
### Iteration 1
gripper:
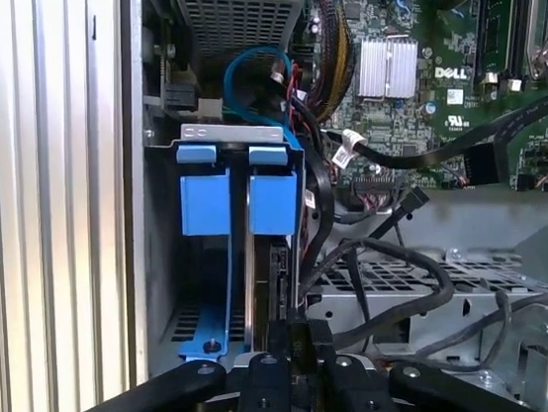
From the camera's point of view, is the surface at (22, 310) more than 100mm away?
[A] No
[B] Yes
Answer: [B]
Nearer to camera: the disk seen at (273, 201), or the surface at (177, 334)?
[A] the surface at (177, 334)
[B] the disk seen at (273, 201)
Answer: [B]
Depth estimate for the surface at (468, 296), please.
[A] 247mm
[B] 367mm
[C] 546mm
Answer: [A]

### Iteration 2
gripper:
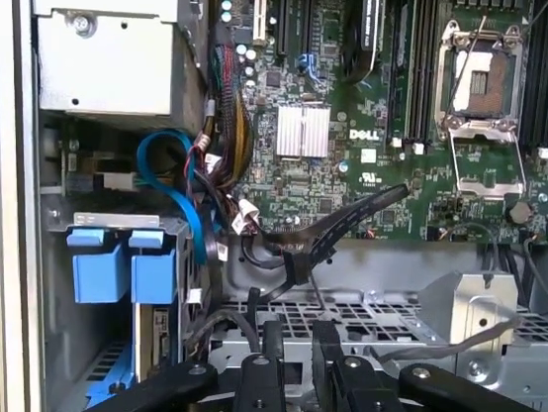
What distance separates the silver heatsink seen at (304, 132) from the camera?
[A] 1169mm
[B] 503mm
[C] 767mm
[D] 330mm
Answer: [D]
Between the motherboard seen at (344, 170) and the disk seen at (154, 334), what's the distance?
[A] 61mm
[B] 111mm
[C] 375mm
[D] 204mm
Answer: [D]
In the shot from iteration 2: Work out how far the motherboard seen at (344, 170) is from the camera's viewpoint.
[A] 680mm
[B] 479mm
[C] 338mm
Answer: [C]
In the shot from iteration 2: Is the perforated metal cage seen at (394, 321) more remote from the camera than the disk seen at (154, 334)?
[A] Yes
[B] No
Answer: [A]
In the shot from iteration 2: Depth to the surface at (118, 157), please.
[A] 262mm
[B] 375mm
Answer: [A]
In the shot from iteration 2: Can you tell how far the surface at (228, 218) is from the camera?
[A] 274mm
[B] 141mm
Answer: [A]
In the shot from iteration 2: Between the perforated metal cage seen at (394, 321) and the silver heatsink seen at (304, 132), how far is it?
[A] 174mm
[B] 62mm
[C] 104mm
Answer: [A]
